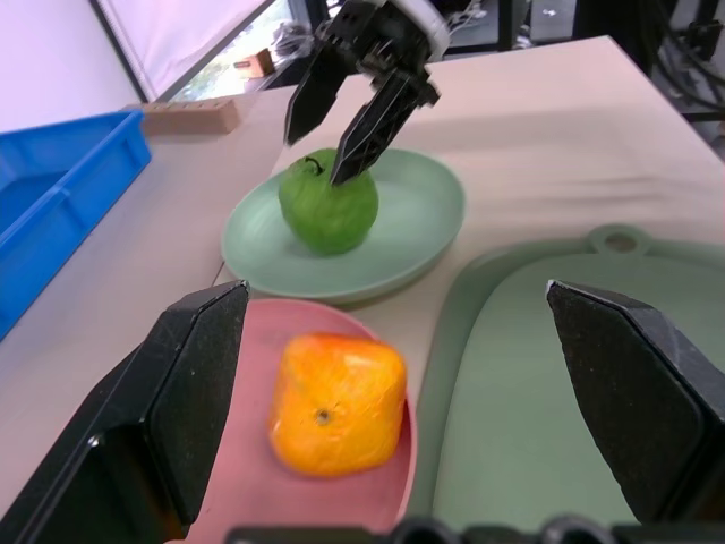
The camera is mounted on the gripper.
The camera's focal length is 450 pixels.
Input: How far from the camera would you say the fruit is in cm? Round it. Don't use digits.
Output: Nineteen centimetres
Input: In this image, is the fruit narrower than 3.8 centimetres? Reply YES or NO.
Output: NO
